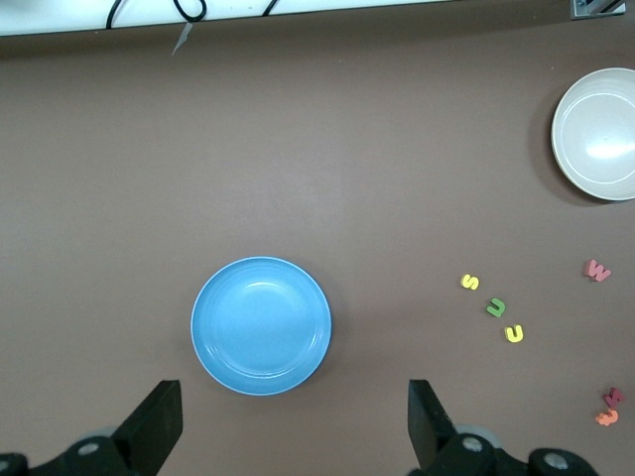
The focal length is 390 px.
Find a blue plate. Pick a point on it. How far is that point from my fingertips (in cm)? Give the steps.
Where the fingertips would meet: at (296, 387), depth ≈ 16.4 cm
Blue plate: at (261, 314), depth ≈ 56.5 cm
Forward = object depth − fingertip depth = 56.5 − 16.4 = 40.1 cm
Right of the fingertips ≈ -7.6 cm
Down from the fingertips ≈ 4.4 cm
Total distance = √(forward² + right² + down²) = √(40.1² + (-7.6)² + 4.4²) = 41.1 cm
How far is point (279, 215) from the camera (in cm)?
57.2
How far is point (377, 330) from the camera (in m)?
0.58
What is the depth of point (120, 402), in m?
0.56
